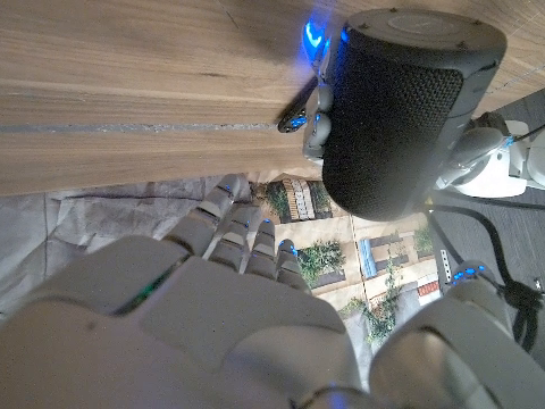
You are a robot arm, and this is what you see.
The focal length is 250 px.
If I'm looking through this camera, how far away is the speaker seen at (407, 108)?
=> 12.1 centimeters
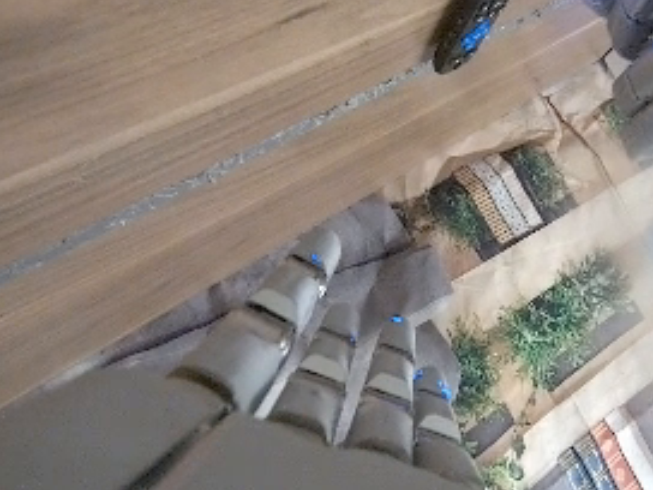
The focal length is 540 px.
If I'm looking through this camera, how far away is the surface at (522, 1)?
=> 46.2 centimeters
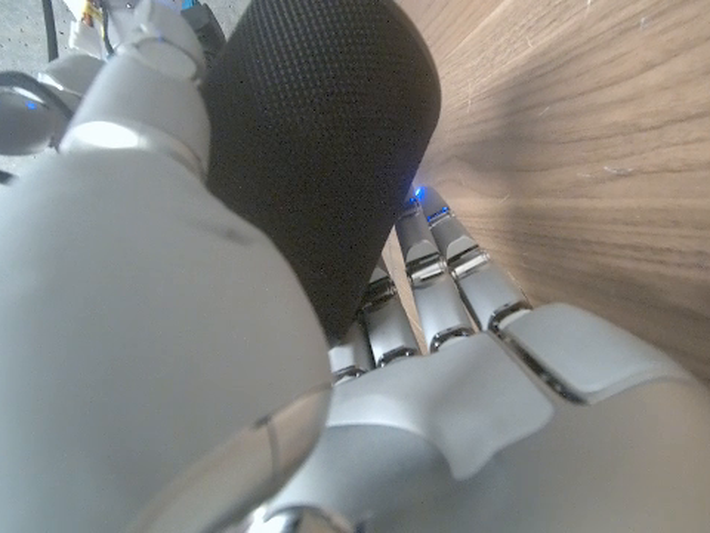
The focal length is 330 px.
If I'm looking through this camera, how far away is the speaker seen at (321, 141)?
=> 9.0 centimeters
